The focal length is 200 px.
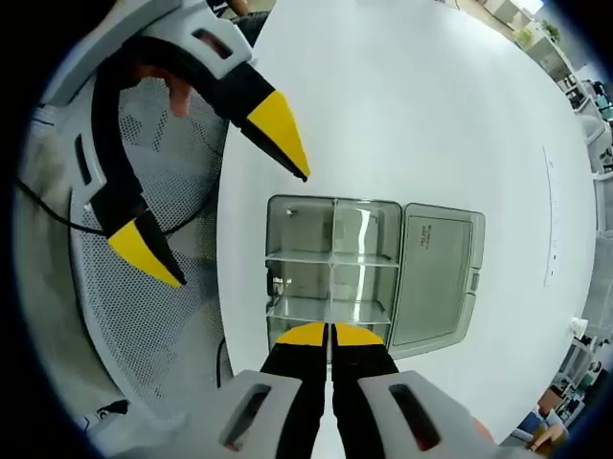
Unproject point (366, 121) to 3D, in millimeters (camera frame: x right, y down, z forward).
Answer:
(53, -130, 207)

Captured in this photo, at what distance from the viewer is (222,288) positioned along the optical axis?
219 millimetres

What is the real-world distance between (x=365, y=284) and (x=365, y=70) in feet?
0.914

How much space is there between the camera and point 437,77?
198mm

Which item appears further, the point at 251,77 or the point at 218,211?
the point at 218,211

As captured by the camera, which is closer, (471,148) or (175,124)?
(175,124)

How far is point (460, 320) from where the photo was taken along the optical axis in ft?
0.626

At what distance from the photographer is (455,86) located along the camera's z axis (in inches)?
7.76

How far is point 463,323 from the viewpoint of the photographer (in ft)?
0.619

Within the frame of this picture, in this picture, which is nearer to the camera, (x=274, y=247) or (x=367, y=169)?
(x=274, y=247)

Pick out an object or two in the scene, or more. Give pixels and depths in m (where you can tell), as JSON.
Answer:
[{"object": "clear long divider", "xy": [332, 258]}, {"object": "clear grey compartment box", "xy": [272, 278]}, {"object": "white mesh chair", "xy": [144, 316]}, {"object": "white round table", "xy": [402, 105], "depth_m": 0.204}]

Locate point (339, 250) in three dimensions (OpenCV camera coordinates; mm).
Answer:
(20, 19, 213)

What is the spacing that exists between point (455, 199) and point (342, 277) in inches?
6.57

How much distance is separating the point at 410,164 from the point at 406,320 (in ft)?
0.567

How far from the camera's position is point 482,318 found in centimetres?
20.7

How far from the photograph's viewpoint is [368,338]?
8.4 cm

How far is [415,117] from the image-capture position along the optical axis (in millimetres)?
204

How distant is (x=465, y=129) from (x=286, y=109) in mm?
264
